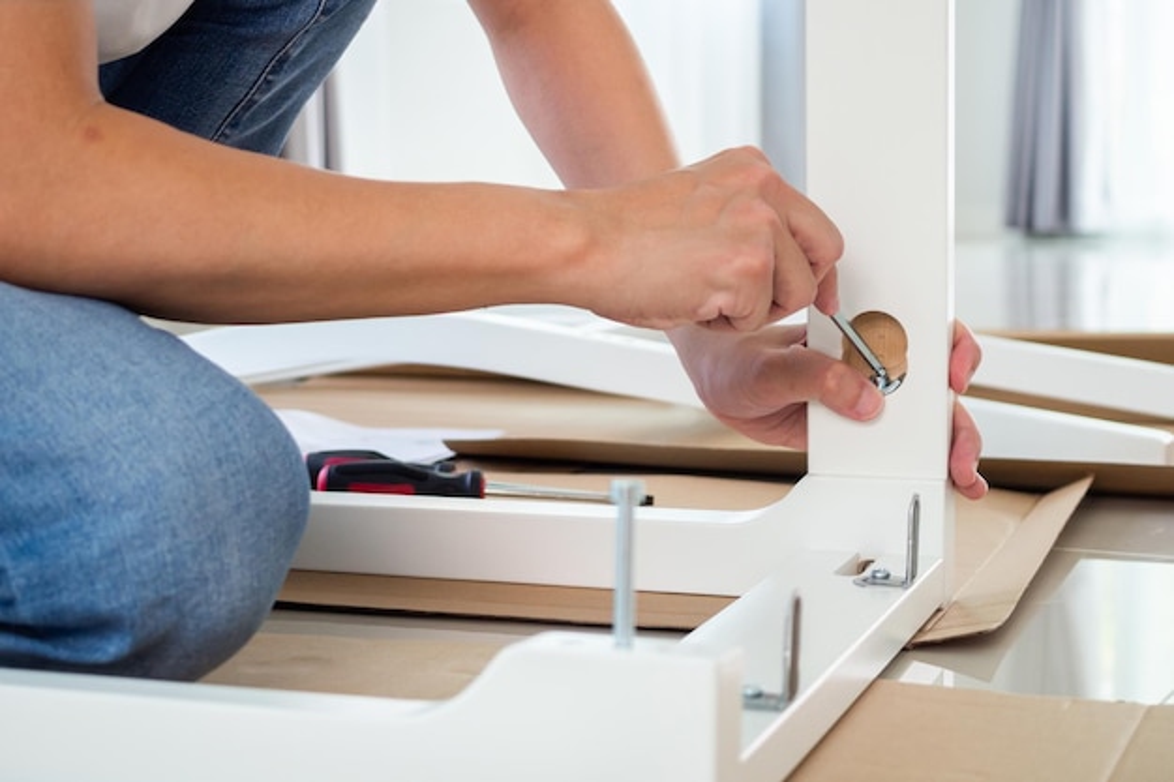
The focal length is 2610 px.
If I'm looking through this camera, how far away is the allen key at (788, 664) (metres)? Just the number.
1.055
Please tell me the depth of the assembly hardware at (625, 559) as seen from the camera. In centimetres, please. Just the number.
96.0
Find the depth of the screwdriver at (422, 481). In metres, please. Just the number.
1.492
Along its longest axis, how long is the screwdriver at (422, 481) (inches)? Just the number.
7.8
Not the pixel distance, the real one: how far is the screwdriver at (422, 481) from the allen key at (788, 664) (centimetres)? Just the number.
47.4
